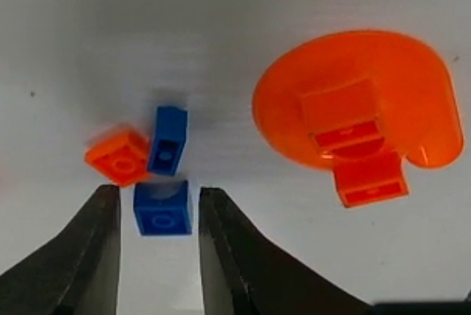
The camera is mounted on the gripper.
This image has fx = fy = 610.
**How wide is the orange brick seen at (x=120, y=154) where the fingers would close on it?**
1.7 centimeters

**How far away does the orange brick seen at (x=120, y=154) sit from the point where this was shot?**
16.5 centimeters

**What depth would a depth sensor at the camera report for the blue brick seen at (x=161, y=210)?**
17.6 centimeters

